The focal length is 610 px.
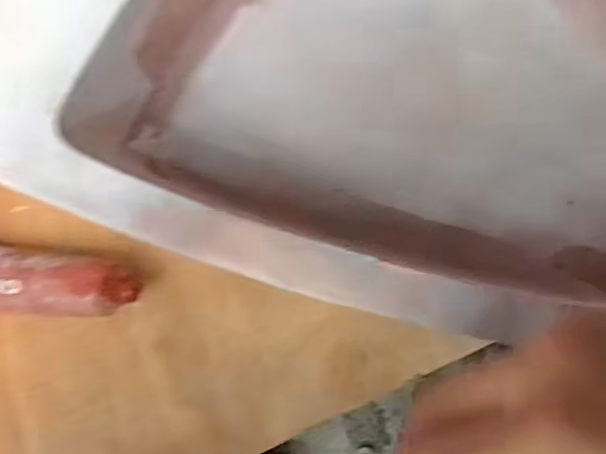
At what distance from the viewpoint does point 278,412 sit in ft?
1.41

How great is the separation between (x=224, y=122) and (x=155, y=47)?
5.5cm

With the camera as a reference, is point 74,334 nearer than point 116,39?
No

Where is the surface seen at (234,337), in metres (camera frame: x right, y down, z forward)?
(-0.040, 0.074, 0.436)

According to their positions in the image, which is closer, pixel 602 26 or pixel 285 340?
pixel 602 26

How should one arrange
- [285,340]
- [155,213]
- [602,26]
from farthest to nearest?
[285,340] → [602,26] → [155,213]

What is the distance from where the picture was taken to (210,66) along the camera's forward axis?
0.38 meters

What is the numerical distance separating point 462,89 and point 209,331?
231 millimetres

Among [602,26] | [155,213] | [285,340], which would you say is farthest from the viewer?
[285,340]

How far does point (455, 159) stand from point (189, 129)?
0.513ft

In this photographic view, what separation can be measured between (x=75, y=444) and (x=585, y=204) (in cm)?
36.1

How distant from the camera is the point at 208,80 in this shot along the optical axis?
0.38m

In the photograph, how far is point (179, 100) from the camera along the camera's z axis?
1.266 ft

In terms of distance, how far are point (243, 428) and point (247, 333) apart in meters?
0.06

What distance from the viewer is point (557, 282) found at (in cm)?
35.2

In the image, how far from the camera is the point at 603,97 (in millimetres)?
344

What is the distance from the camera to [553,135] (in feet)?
1.15

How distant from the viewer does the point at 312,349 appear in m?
0.43

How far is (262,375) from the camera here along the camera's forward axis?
1.420ft

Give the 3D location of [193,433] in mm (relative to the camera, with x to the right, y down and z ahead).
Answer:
(-65, 136, 436)

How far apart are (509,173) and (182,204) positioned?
186mm

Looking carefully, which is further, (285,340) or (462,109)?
(285,340)

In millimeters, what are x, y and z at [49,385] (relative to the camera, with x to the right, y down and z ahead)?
(-152, 101, 449)
